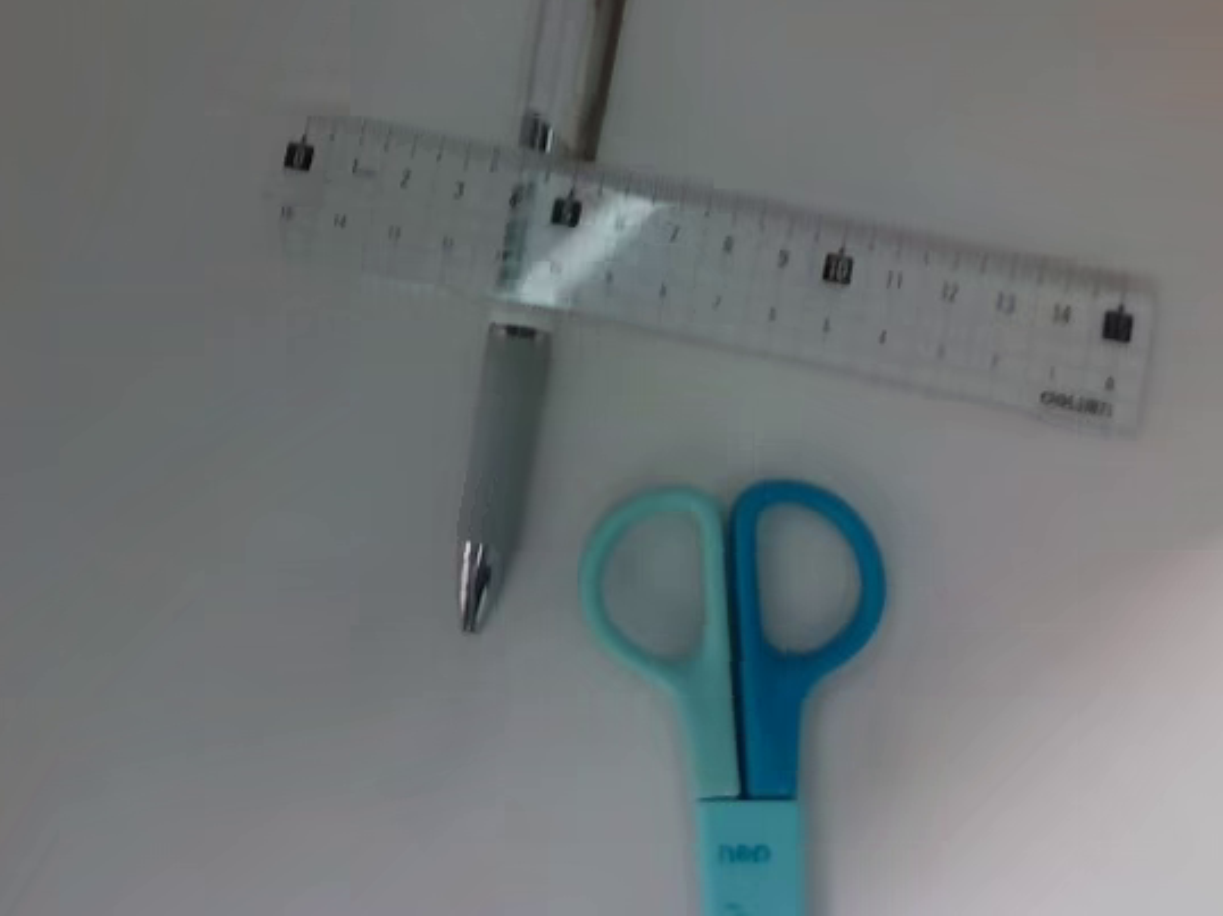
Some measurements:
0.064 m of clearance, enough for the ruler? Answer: Yes.
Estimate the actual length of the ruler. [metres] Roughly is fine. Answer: 0.16
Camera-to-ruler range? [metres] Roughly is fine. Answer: 0.25
